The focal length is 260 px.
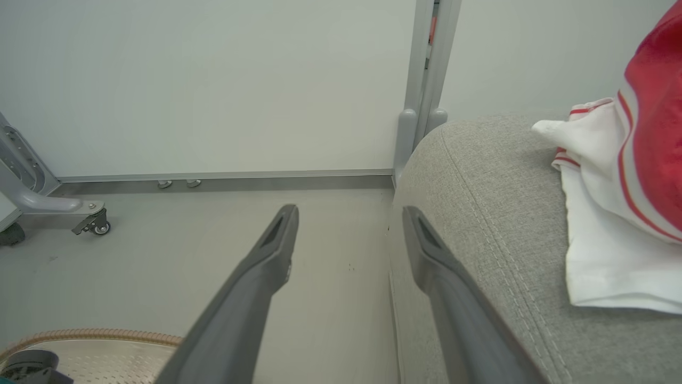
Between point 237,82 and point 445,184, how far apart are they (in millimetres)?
459

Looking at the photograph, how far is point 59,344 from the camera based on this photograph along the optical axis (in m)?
0.279

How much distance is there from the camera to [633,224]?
134 millimetres

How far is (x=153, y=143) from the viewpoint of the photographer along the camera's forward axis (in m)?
0.596

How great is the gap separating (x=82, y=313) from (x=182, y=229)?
229 mm

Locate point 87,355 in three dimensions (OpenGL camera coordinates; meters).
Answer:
(-0.301, -0.193, -0.289)

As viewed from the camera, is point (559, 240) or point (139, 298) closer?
point (559, 240)

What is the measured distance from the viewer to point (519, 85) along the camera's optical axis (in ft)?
1.685

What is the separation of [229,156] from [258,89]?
187 millimetres

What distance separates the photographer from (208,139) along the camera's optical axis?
0.592 meters

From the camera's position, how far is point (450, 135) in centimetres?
28.3

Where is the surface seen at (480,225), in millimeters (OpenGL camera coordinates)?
(100, -25, -187)

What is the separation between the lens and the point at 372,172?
65.3 centimetres

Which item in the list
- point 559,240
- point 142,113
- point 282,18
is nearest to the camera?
point 559,240

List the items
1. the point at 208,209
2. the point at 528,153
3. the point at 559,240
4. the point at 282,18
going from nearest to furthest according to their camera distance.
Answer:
the point at 559,240
the point at 528,153
the point at 282,18
the point at 208,209

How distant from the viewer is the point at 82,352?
0.940ft

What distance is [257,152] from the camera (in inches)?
24.24

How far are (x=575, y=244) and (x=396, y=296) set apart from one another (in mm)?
207

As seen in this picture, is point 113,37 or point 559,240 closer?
point 559,240

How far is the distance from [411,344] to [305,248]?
35.7cm

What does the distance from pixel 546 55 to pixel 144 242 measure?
3.013 feet

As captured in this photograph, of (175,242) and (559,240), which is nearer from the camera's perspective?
(559,240)

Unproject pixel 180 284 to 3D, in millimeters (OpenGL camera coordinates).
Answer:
(-312, -179, -499)
